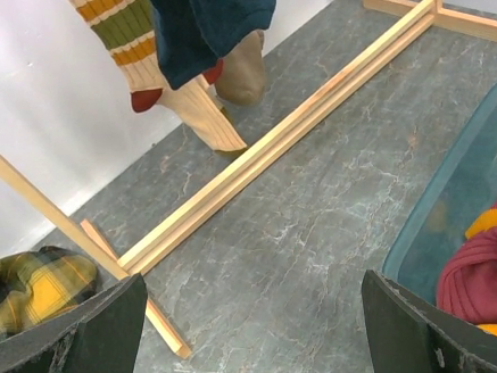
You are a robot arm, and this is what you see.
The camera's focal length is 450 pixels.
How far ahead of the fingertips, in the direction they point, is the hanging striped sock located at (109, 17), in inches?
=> 13.9in along the approach axis.
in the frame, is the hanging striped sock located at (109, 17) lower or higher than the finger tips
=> The hanging striped sock located at (109, 17) is higher in the frame.
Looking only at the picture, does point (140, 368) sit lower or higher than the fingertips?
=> Point (140, 368) is lower in the picture.
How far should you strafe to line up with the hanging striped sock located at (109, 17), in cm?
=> Something like 14.3cm to the left.
